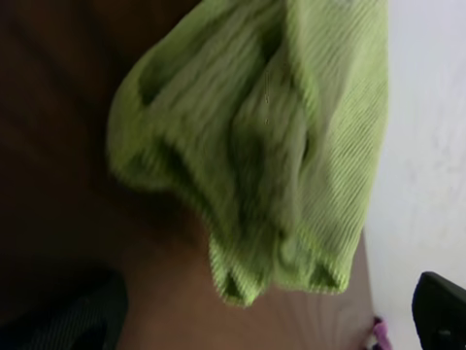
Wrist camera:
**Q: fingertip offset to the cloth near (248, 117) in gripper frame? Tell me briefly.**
Shift 0.004 m left, 0.048 m up and 0.015 m forward.

